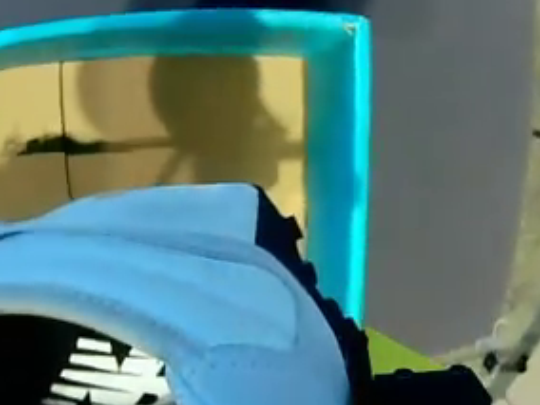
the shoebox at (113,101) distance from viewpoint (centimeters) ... 31
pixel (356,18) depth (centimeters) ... 18
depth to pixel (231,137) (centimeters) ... 33
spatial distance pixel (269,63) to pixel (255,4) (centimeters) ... 5
